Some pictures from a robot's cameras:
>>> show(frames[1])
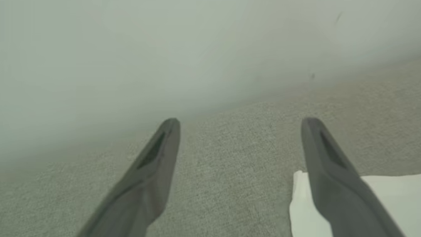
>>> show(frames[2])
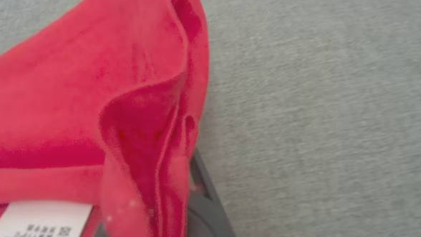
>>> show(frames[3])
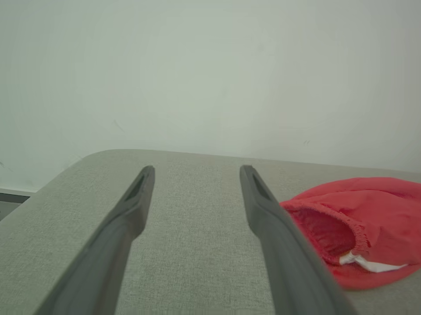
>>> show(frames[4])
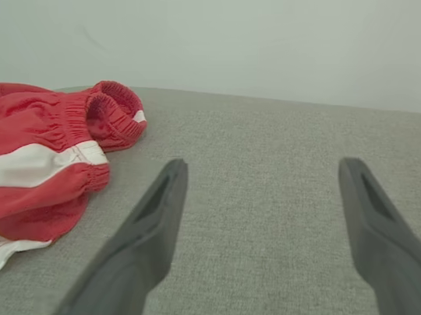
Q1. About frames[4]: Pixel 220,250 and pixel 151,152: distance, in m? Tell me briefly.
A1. A string stretched from pixel 220,250 to pixel 151,152 would measure 0.127 m.

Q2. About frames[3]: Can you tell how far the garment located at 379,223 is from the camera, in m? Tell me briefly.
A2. The distance between the lens and the garment located at 379,223 is 0.268 m.

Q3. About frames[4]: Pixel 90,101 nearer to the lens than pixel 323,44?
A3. Yes

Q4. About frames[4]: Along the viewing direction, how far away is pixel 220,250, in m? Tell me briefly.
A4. In camera coordinates, pixel 220,250 has a depth of 0.234 m.

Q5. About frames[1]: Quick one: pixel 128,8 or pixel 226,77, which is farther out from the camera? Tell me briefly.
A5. Seen from the camera, of pixel 226,77 and pixel 128,8 the further one is pixel 226,77.

